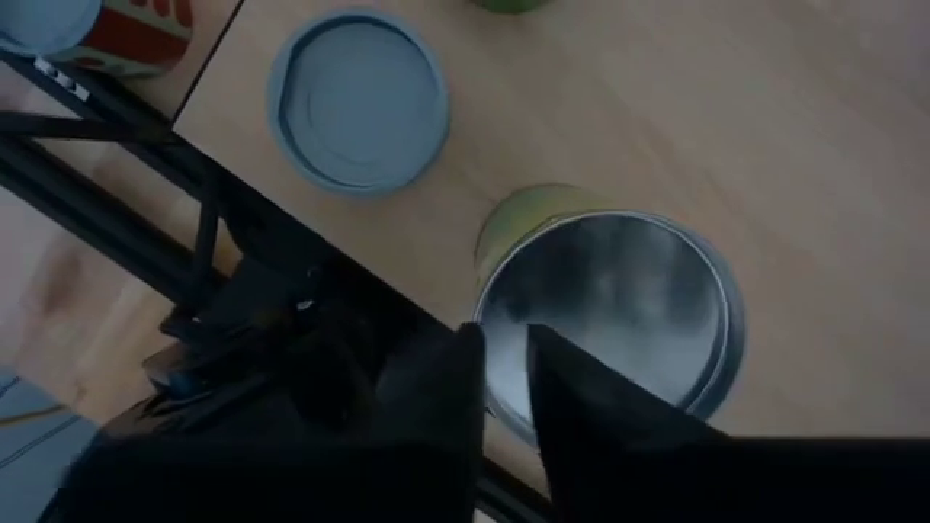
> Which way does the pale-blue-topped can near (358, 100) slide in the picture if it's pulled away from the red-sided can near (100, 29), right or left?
Right
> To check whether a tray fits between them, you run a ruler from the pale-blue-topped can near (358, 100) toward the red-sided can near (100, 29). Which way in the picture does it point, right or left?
Left
